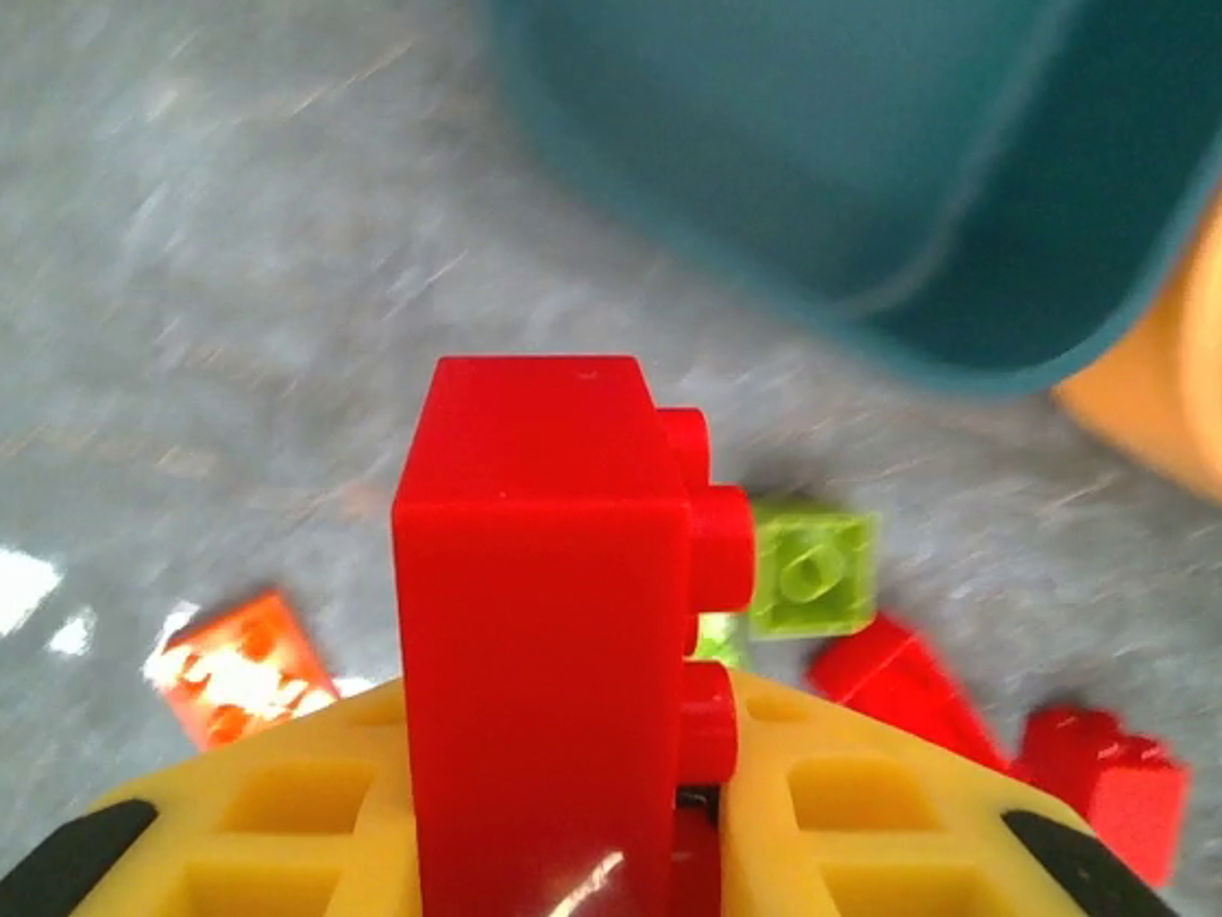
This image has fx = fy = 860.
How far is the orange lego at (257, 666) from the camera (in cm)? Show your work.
True span ≈ 3.6 cm
Edge pixels: (170, 706), (308, 643)
Apparent span = √((308 - 170)² + (706 - 643)²) = 152 px
Distance = focal length × true span / apparent span = 860 × 3.6 / 152 = 20.4 cm
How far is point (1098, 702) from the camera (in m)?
0.280
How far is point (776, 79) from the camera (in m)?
0.226
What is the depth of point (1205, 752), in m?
0.293
